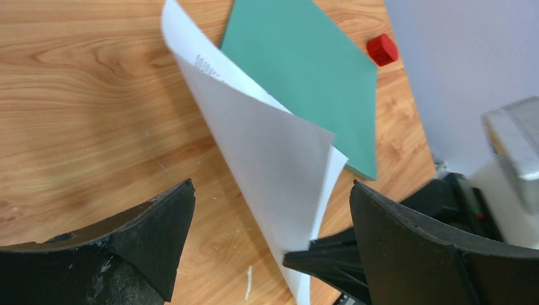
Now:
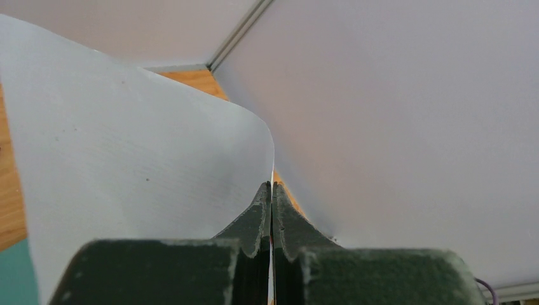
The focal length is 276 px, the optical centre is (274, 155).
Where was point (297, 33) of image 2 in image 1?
out of view
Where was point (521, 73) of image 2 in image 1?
out of view
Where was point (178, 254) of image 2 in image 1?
on the gripper
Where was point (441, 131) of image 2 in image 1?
out of view
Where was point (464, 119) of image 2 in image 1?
out of view
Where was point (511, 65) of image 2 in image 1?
out of view
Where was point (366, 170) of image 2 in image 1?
out of view
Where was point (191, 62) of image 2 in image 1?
out of view
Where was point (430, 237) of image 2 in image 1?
out of view
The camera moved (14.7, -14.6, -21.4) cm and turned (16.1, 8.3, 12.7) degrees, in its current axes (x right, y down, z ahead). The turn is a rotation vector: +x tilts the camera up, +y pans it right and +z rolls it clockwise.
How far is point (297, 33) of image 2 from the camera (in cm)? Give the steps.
In image 1: out of view, so can't triangulate
Depth ≈ 78.7 cm
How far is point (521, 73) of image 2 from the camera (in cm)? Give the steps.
In image 1: out of view, so can't triangulate
Depth ≈ 57.3 cm
